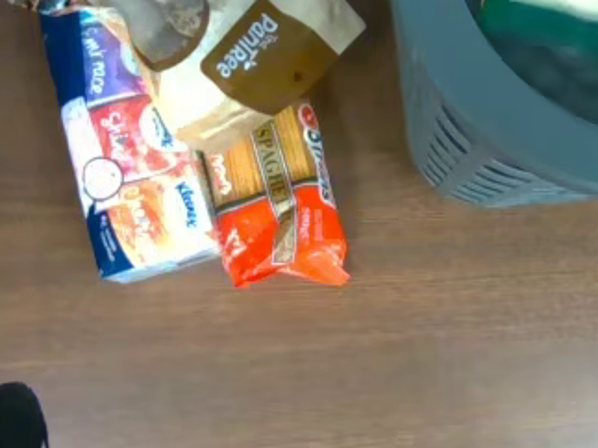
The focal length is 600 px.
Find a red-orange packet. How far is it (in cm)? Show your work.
Pixel: (280, 228)
Opposite edges: (216, 216), (330, 190)
Apparent size = √((330 − 216)² + (216 − 190)²) = 117 px
Actual size ≈ 7.5 cm
Distance from the camera = focal length × actual size ÷ apparent size = 600 × 7.5 ÷ 117 = 38.5 cm
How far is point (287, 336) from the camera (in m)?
0.41
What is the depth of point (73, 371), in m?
0.40
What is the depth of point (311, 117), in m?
0.41
